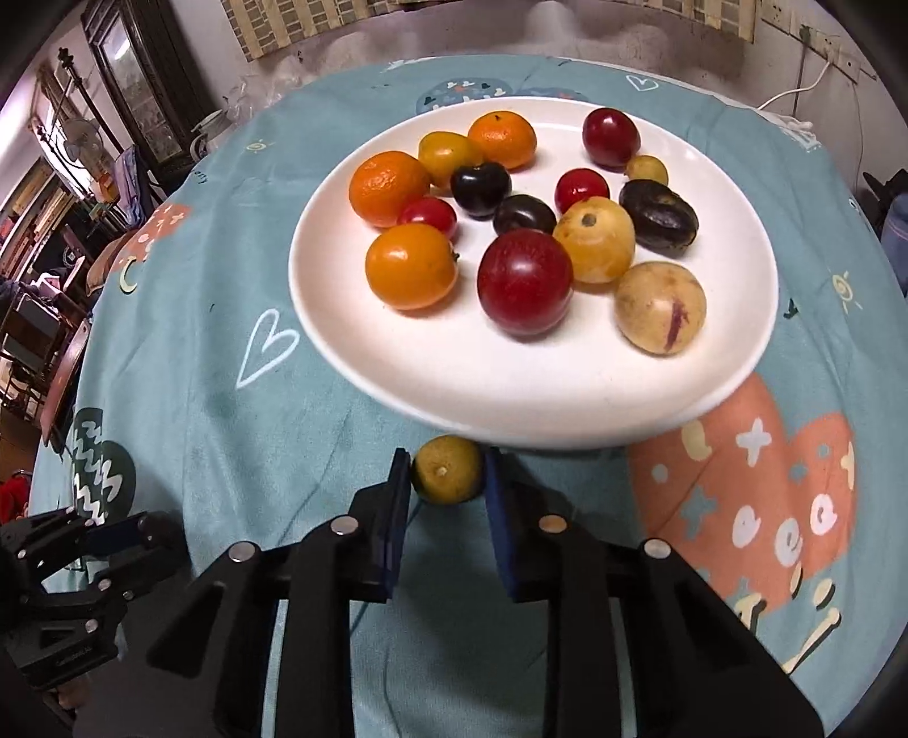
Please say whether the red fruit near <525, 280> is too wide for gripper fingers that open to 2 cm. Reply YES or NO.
YES
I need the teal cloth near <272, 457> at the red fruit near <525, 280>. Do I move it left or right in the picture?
Right
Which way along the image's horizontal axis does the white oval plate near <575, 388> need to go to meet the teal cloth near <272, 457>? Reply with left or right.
Left
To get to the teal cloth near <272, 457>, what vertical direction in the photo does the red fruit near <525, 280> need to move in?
Down
